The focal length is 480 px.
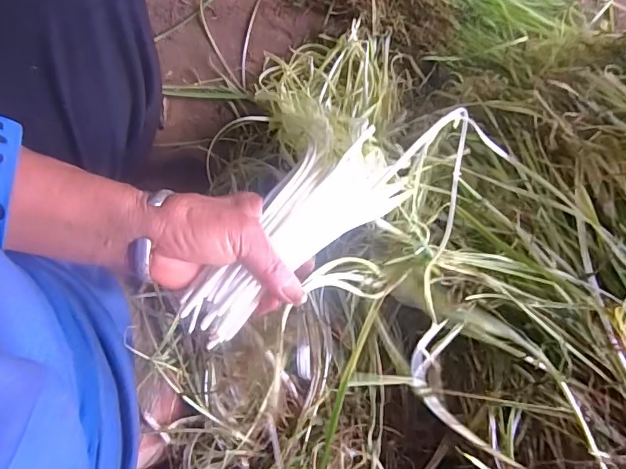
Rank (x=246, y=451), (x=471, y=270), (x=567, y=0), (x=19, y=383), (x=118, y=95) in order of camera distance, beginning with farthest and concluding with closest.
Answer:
(x=567, y=0) > (x=246, y=451) > (x=471, y=270) > (x=118, y=95) > (x=19, y=383)

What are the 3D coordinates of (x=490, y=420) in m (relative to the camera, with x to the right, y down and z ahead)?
(0.167, 0.176, 0.458)

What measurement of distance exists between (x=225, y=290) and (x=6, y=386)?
159 millimetres

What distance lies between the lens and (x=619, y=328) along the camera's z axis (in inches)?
16.64

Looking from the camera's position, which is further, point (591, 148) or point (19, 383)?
point (591, 148)

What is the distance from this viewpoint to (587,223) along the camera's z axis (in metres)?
0.476

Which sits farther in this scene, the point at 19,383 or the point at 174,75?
the point at 174,75

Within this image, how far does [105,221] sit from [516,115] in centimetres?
50.0

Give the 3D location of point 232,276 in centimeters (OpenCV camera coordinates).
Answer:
(-5.7, 3.0, 33.3)

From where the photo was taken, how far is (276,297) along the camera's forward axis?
32.9 cm

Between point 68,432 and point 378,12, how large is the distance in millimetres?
729

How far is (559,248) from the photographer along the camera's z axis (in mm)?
481

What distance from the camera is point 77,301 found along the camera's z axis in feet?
1.180

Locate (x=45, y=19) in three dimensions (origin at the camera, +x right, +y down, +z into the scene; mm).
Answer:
(-172, -138, 300)

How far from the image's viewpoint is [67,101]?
32.0 centimetres

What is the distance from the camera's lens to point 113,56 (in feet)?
1.076

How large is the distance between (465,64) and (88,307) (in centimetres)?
64.1

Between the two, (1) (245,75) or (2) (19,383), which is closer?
(2) (19,383)

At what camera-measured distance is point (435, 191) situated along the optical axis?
525 mm

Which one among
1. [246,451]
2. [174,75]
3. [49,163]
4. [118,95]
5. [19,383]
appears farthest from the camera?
[174,75]

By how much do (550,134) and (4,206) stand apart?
0.536 m

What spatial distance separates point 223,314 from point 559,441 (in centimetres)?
34.1

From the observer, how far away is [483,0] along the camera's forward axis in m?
0.789
